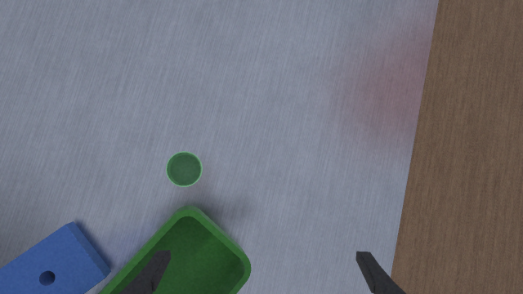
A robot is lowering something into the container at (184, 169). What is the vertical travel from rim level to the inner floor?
3.6 cm
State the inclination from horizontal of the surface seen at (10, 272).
0 degrees
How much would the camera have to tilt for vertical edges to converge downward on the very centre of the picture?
13 degrees
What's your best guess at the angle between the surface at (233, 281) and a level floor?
89 degrees
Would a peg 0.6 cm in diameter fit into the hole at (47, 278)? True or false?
True
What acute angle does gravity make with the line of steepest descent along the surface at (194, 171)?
89 degrees
